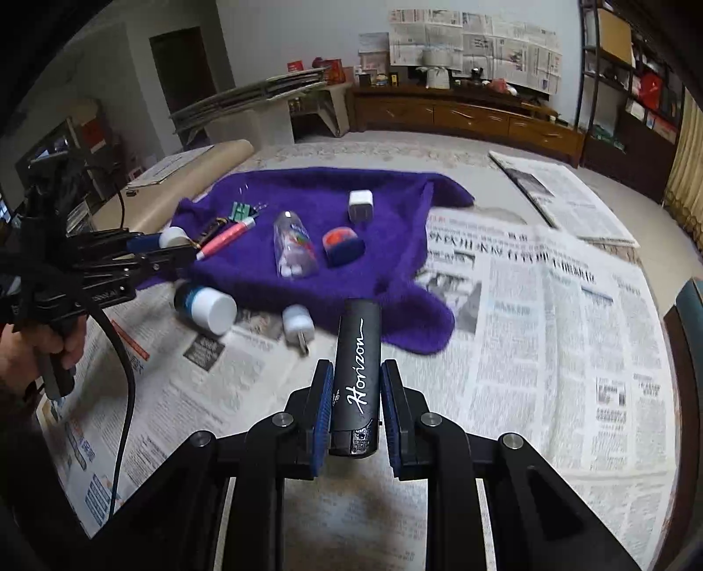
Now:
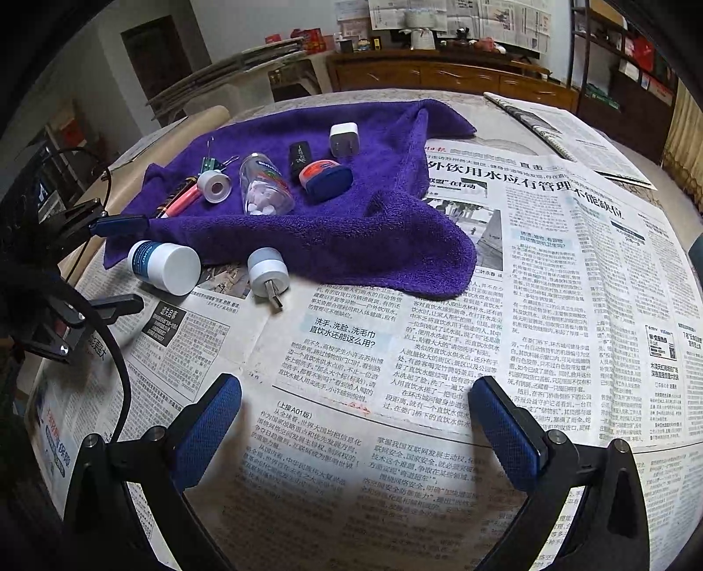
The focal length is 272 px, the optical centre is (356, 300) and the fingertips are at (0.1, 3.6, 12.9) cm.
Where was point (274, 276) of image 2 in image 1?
[304, 330]
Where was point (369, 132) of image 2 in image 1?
[382, 198]
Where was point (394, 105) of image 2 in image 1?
[405, 175]
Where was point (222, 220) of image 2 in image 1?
[262, 280]
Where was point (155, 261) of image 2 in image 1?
[201, 302]
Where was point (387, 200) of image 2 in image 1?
[391, 284]
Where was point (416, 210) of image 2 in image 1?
[411, 292]
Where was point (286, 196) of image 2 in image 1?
[311, 258]
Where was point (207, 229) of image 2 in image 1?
[246, 284]
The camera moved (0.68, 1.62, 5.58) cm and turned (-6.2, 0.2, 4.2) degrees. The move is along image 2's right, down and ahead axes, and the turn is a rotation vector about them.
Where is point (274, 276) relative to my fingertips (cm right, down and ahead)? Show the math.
In image 1: (304, 330)
Lens distortion: small
With the camera's turn undone = (304, 330) rotated by (6.2, -0.2, -4.2) degrees = (305, 304)
Parallax in x = 305 - 274 = 31 px
Pixels from centre = 305 - 356 = -51 px
Depth = (focal length * move right - pixels from centre * move ahead) / parallax = (272 * 0.68 - (-51) * 5.58) / 31 = (184.96 - (-284.58)) / 31 = 469.54 / 31 = 15.1 cm
Right of the camera ≈ -4.8 cm
Down from the camera ≈ -1.4 cm
From the fingertips = (right, down, depth) - fingertips = (-4.8, -1.4, 15.1) - (0.1, 3.6, 12.9) = (-4.9, -5.0, 2.2) cm
Is that point where the fingertips would close? no
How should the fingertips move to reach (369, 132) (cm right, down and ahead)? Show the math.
In image 1: (382, 198)
Lens distortion: too large to triangulate
Depth by eye ≈ 24.8 cm
Right of the camera ≈ 1.4 cm
Down from the camera ≈ -17.8 cm
From the fingertips = (right, down, depth) - fingertips = (1.4, -17.8, 24.8) - (0.1, 3.6, 12.9) = (1.3, -21.4, 11.9) cm
Is that point where the fingertips would close? no
